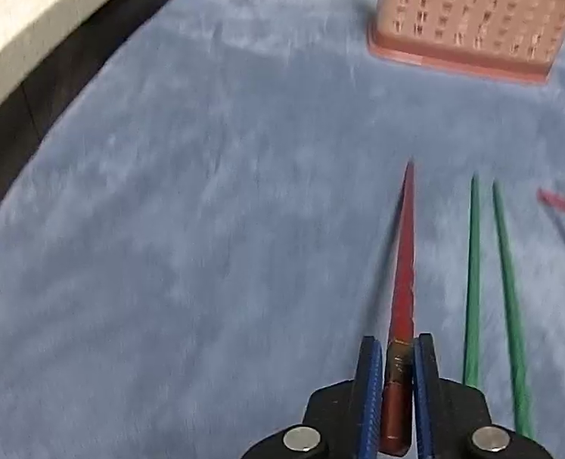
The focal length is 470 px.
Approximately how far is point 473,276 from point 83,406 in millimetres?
221

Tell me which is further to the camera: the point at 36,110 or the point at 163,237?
the point at 36,110

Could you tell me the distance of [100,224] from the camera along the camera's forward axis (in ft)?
0.88

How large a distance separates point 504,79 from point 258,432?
0.37 metres

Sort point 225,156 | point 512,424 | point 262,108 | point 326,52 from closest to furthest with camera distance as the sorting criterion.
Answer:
point 512,424, point 225,156, point 262,108, point 326,52

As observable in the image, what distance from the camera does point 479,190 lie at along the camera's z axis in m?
0.29

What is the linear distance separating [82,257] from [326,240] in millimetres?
143

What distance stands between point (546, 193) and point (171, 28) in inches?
14.53

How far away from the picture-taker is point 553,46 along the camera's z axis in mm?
358

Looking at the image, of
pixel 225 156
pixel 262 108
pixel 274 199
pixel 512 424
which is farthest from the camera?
pixel 262 108

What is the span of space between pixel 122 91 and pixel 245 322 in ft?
0.75

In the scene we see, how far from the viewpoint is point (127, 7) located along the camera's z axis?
1.602ft

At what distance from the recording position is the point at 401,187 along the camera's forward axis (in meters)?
0.29

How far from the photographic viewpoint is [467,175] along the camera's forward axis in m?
0.30

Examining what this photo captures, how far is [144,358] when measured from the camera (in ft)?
0.71

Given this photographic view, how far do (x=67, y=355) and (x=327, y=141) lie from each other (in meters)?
0.21

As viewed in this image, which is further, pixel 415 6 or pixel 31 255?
pixel 415 6

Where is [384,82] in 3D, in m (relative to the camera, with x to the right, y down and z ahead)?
(0.081, -0.122, 0.366)

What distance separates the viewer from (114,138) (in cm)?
31.6

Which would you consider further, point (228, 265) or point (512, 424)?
point (228, 265)

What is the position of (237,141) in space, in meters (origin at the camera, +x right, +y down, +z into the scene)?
(-0.032, -0.059, 0.313)

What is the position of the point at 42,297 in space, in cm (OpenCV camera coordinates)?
(-13.8, 3.7, 23.7)

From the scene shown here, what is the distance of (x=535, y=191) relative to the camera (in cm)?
29.2
